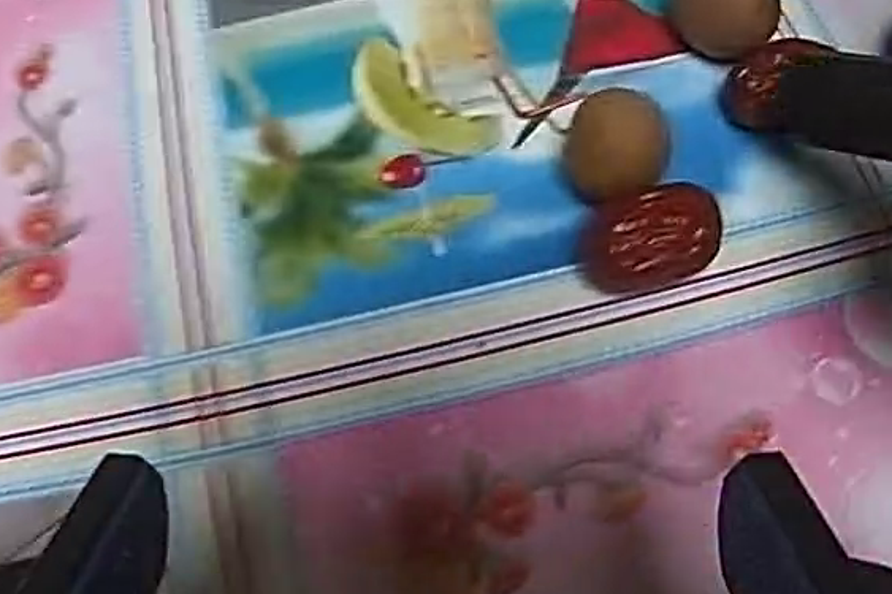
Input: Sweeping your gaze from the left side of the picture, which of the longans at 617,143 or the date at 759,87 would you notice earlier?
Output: The longans
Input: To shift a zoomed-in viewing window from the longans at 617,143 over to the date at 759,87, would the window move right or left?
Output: Right
